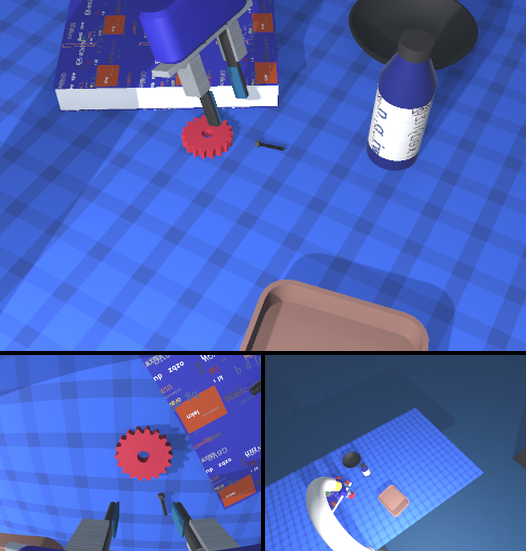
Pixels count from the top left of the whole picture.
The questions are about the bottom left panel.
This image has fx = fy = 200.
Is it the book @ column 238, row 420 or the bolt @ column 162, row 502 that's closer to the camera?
Closer: the book
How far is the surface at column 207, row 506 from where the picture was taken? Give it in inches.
It's 8 in away.
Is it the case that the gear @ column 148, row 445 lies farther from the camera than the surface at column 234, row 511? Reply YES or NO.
NO.
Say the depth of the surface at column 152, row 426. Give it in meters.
0.17 m, roughly.
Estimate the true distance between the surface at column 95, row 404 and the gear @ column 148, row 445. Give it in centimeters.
6 cm
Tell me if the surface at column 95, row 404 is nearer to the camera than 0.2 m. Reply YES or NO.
YES.
